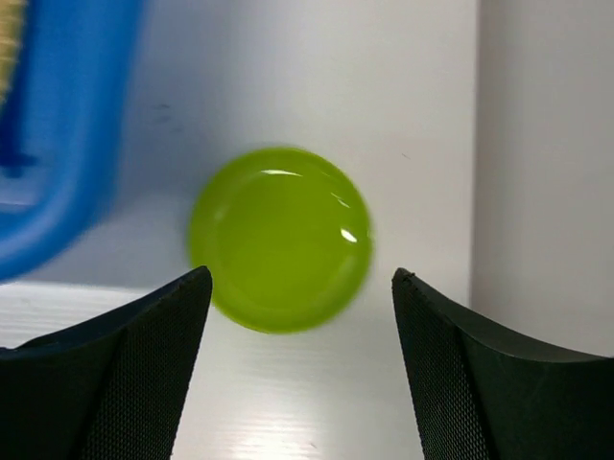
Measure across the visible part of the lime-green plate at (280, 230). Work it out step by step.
Physical span ≈ 15.2 cm
Edge pixels: (235, 160), (328, 319)
Span in pixels = √((328 - 235)² + (319 - 160)²) = 184 px
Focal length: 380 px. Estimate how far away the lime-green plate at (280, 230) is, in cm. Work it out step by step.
Depth = focal length × physical span / span in pixels = 380 × 15.2 / 184 = 31.4 cm
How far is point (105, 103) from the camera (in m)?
0.163
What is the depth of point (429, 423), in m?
0.102
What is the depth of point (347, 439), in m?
0.314
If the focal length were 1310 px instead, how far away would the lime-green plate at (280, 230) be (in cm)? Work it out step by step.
Depth = focal length × physical span / span in pixels = 1310 × 15.2 / 184 = 108.2 cm
